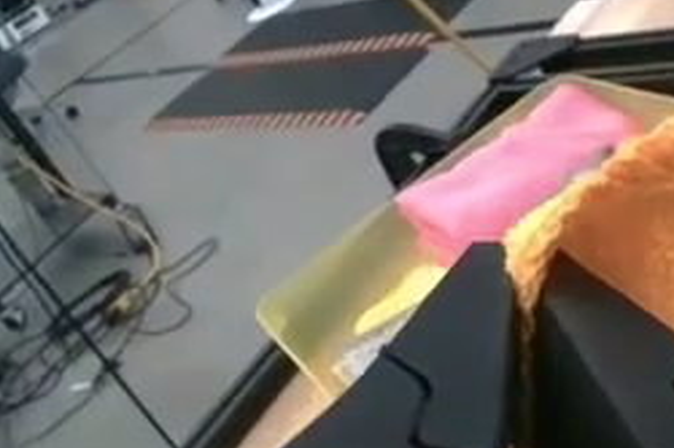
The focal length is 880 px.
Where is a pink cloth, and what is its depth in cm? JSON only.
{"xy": [467, 206], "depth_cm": 49.3}
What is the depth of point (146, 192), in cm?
325.9
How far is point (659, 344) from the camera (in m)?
0.076
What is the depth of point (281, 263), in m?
2.462
